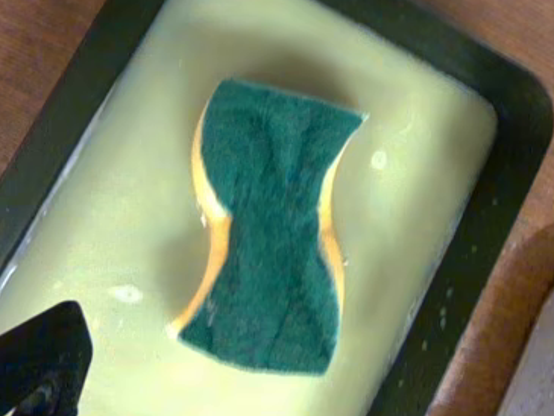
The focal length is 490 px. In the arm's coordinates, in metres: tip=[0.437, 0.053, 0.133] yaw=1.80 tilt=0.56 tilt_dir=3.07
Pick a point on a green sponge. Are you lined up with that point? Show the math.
Green sponge: pixel (261, 316)
Spot straight below the gripper: (284, 251)
Gap right in the picture ≈ -0.009 m
Gap up in the picture ≈ -0.026 m
Picture right, in the arm's axes = (cos(yaw), sin(yaw)) = (cos(1.80), sin(1.80)) = (-0.227, 0.974)
Picture up, in the arm's axes = (-sin(yaw), cos(yaw)) = (-0.974, -0.227)
Move = gap right × picture right + gap up × picture up = -0.009 × (-0.227, 0.974) + (-0.026) × (-0.974, -0.227) = (0.027, -0.003) m
Goal = tip + move = (0.437, 0.053) + (0.027, -0.003) = (0.464, 0.050) m
Distance to move = √(0.027² + (-0.003)²) = 0.027 m
Lined up (within 0.02 m)? 0.027 ≥ 0.02, so no
